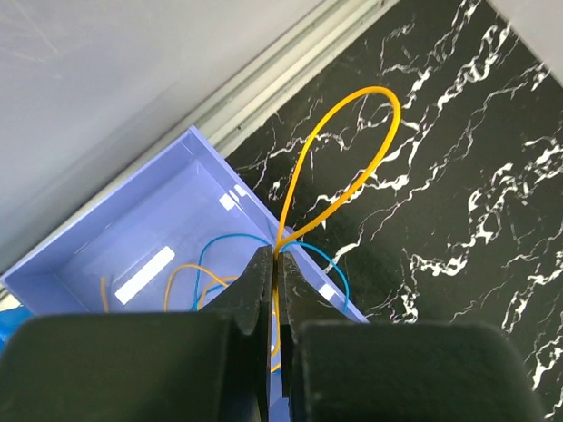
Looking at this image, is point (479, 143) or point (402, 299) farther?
point (479, 143)

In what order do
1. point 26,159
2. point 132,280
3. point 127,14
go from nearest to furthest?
1. point 127,14
2. point 26,159
3. point 132,280

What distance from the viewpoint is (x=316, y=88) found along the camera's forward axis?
364mm

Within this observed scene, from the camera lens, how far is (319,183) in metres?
0.353

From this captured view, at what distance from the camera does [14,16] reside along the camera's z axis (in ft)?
0.476

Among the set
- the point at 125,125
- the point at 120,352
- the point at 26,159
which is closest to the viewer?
the point at 120,352

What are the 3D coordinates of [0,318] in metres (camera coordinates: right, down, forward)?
(-0.164, 0.063, 0.205)

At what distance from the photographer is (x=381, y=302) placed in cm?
35.2

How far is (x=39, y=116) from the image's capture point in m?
0.203

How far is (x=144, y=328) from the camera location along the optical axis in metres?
0.040

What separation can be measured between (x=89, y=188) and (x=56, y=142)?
4.02 inches

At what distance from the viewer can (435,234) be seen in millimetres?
371

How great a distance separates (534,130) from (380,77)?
197 millimetres

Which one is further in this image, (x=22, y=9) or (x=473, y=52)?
(x=473, y=52)

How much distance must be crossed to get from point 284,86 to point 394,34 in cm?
14.1

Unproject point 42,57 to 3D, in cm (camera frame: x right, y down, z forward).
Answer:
(-11.6, -7.4, 17.1)

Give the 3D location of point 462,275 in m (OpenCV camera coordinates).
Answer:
(0.192, 0.068, 0.371)

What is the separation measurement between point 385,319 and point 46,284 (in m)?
0.301

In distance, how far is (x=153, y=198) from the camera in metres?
0.319

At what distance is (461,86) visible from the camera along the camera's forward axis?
15.57 inches

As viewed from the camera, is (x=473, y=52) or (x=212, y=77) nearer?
(x=212, y=77)

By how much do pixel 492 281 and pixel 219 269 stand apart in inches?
11.43

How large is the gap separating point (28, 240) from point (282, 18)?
1.066 feet
